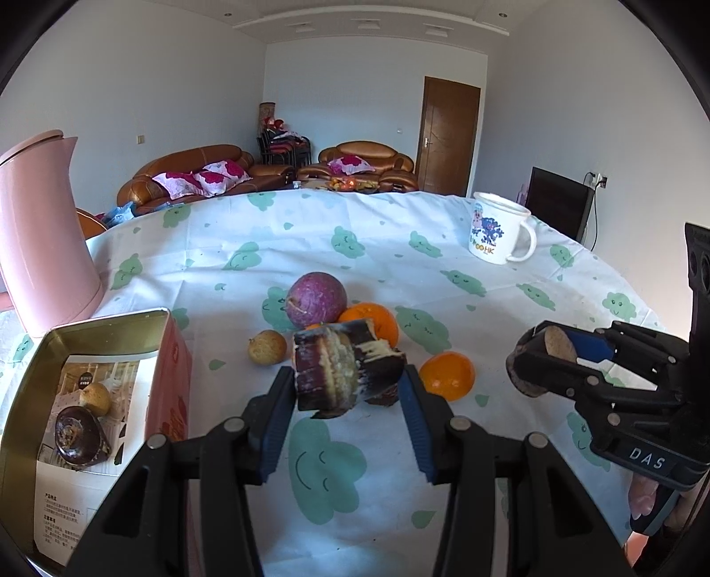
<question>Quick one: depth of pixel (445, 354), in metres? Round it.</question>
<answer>roughly 0.17 metres</answer>
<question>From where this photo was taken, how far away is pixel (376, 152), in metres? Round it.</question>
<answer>roughly 3.32 metres</answer>
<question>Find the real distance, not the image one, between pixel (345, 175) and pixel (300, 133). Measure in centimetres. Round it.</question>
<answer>roughly 153 centimetres</answer>
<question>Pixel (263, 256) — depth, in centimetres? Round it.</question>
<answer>roughly 33 centimetres</answer>
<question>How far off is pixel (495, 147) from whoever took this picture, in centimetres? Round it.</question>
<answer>roughly 276 centimetres</answer>
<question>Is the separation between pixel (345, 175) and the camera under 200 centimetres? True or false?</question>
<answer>false</answer>
